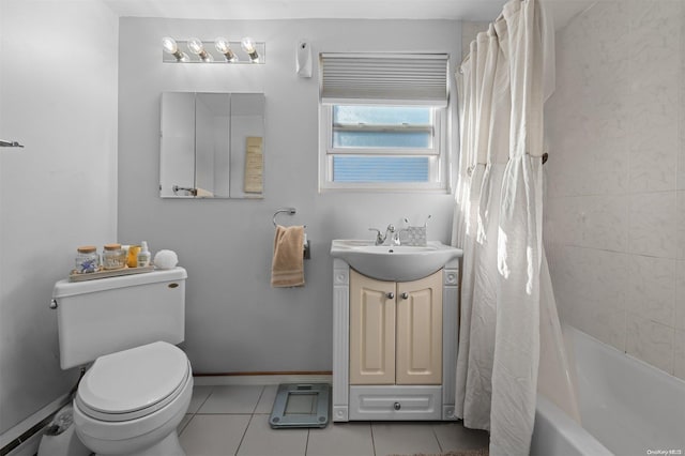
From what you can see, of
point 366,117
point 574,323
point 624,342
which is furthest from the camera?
point 366,117

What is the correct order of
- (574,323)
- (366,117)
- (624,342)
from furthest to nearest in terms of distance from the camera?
(366,117)
(574,323)
(624,342)

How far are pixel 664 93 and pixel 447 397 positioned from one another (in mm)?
1635

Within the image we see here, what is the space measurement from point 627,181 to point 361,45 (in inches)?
63.5

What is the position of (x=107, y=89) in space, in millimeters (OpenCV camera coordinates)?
(-1396, -823, 1914)

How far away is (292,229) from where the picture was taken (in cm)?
185

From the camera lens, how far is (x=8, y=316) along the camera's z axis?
1379mm

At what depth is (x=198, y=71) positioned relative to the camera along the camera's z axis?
2.01 m

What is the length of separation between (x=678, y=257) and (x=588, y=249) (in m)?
0.42

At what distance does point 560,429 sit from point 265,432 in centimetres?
126

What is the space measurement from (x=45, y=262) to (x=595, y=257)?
2.69 meters

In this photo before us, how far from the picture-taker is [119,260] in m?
1.56

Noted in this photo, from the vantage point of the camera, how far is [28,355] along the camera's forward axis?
146 cm

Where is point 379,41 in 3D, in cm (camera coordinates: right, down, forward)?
(23, -118, 204)

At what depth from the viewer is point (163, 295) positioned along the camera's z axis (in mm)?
1617

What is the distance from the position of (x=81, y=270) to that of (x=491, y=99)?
2.05 metres

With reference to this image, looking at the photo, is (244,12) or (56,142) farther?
(244,12)

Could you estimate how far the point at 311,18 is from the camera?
2018 mm

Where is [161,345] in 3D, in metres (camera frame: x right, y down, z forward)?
(-0.83, 0.54, 1.48)

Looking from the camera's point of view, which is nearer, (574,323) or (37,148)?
(37,148)

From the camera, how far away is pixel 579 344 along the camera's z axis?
1640mm

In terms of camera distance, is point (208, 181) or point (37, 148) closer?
point (37, 148)

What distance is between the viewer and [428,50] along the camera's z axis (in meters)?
2.04
